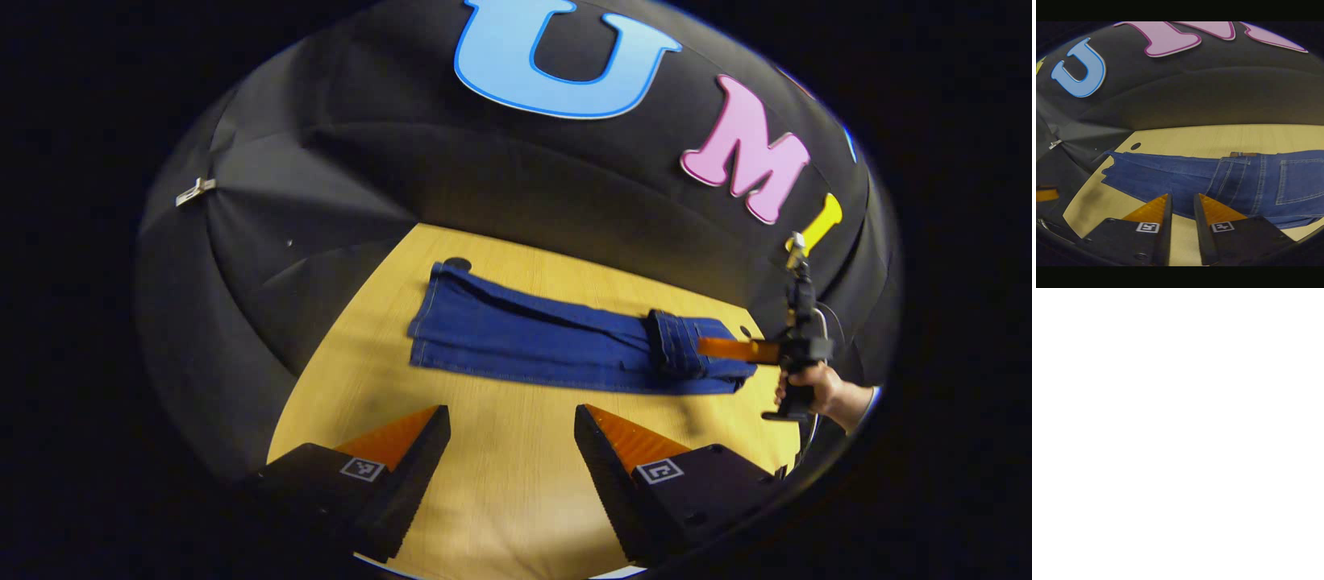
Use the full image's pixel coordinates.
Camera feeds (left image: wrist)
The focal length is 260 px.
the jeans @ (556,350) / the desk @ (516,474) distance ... 8.5 inches
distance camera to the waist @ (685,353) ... 15.4 inches
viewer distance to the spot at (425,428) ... 4.4 inches
